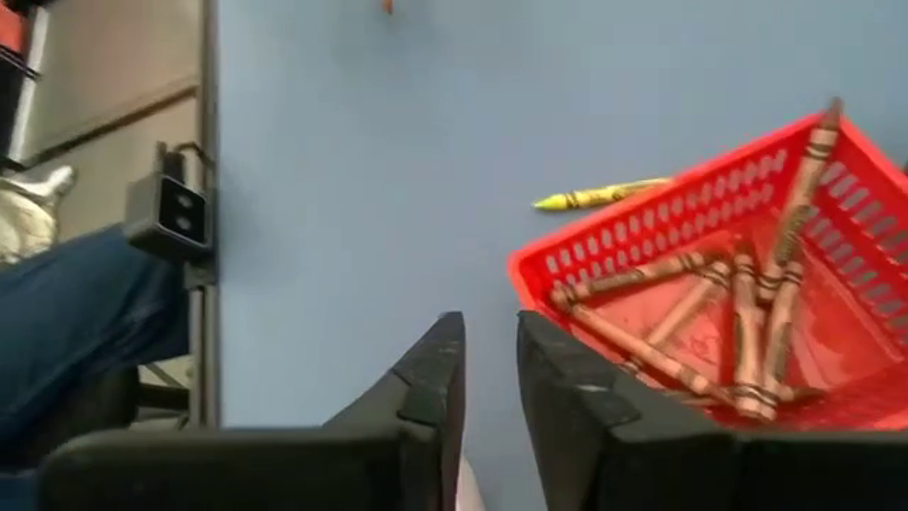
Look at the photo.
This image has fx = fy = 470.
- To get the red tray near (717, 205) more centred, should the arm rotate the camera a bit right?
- Yes
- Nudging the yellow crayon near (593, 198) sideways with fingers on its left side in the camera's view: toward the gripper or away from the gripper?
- Away from the gripper
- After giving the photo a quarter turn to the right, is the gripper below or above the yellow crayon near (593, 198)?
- Above
